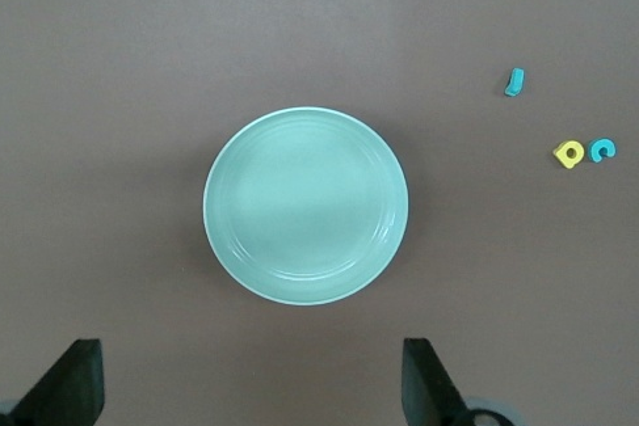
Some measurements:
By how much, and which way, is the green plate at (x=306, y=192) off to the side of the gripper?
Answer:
30 mm right.
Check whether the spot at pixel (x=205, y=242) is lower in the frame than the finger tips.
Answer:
No.
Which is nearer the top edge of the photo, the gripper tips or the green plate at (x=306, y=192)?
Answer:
The green plate at (x=306, y=192).
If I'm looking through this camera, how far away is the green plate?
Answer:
505 mm.
